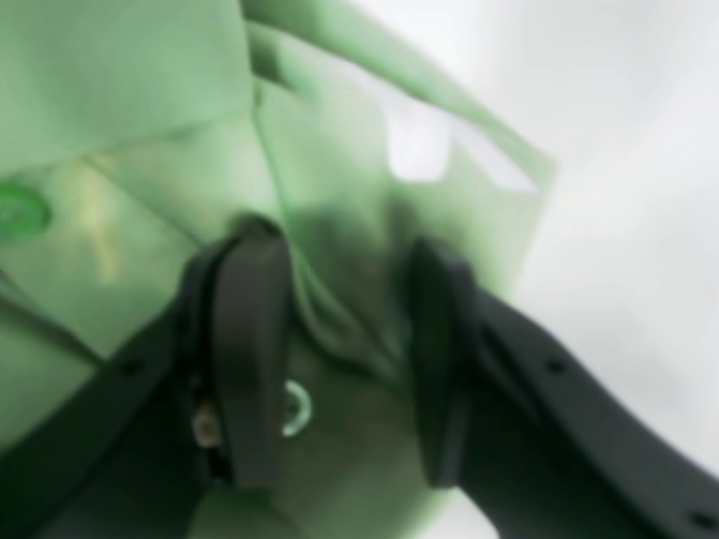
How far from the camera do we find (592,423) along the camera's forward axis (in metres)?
0.068

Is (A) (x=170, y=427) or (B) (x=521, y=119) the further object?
(B) (x=521, y=119)

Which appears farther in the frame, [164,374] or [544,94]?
[544,94]

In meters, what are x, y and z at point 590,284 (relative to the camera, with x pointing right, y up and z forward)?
(0.049, -0.003, 0.125)

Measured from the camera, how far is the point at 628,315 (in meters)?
0.123

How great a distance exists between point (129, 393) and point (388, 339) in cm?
5.6

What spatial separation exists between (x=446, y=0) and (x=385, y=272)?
0.216 ft

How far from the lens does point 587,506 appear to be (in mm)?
61

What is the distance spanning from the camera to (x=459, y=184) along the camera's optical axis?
0.392 ft

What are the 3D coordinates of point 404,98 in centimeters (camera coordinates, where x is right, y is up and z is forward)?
(0.9, 3.4, 12.2)

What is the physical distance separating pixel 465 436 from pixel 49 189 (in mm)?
93

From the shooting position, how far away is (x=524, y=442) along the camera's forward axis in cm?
7.4

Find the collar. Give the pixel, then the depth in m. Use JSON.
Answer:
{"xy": [88, 85], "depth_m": 0.116}

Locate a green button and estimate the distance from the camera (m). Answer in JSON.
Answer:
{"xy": [6, 210], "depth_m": 0.117}

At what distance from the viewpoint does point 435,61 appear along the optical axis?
13.3cm

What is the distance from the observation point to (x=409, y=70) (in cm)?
12.7

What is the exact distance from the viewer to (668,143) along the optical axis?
0.420 feet
